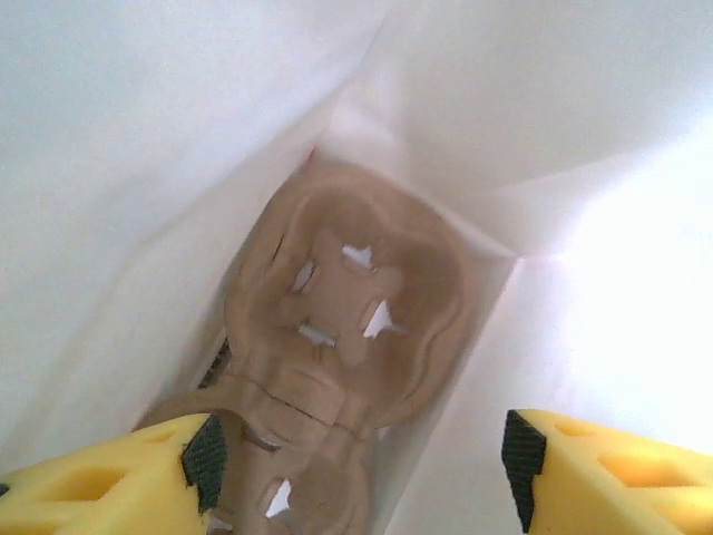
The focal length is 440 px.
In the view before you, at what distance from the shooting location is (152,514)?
0.06m

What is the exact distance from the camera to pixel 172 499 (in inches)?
2.70

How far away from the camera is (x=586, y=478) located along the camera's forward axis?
60mm

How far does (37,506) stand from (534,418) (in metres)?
0.08

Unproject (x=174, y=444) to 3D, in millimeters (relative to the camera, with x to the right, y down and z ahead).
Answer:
(-31, 30, 73)

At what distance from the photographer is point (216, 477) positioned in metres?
0.09

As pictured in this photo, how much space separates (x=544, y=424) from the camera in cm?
7.7

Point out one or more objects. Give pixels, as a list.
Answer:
- brown pulp cup carrier (345,323)

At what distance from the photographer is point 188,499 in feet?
0.25

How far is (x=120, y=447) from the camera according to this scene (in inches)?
2.83

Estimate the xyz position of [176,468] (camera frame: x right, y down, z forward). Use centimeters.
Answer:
(-3.0, 3.2, 6.9)

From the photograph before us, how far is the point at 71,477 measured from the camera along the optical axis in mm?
65
